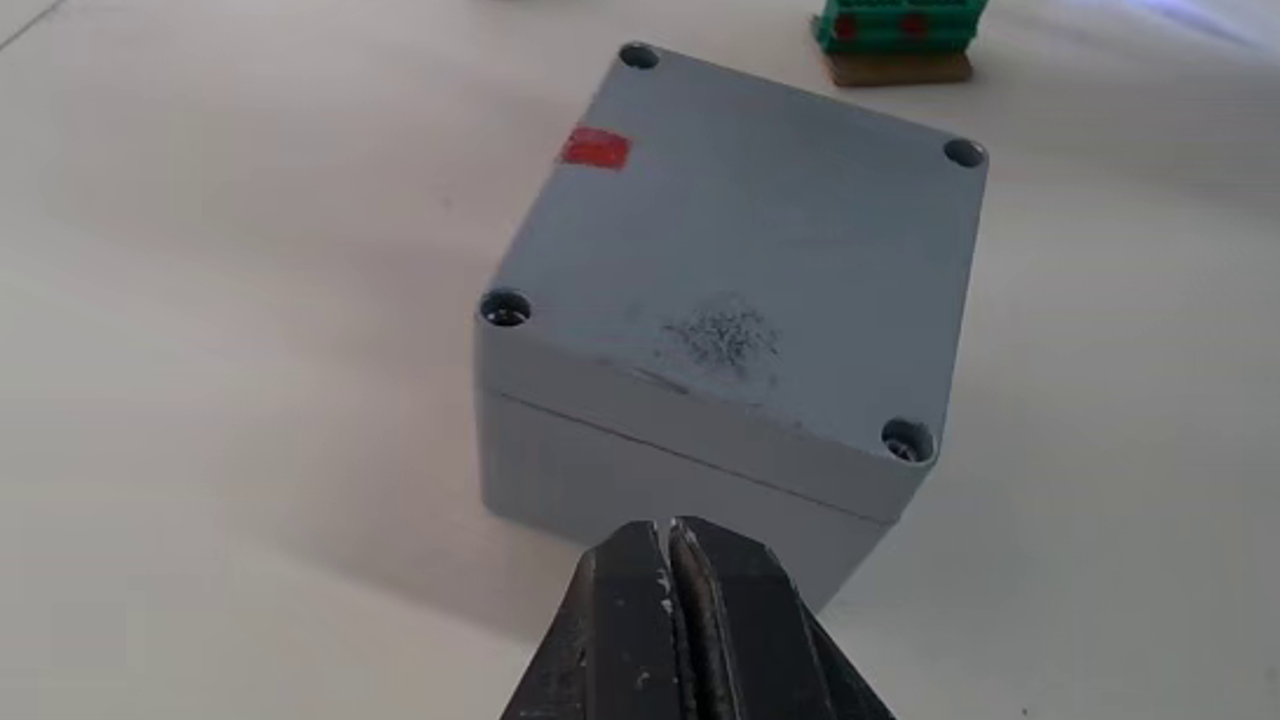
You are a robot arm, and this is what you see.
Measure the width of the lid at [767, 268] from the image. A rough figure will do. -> 7 centimeters.
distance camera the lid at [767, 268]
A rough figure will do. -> 14 centimeters.
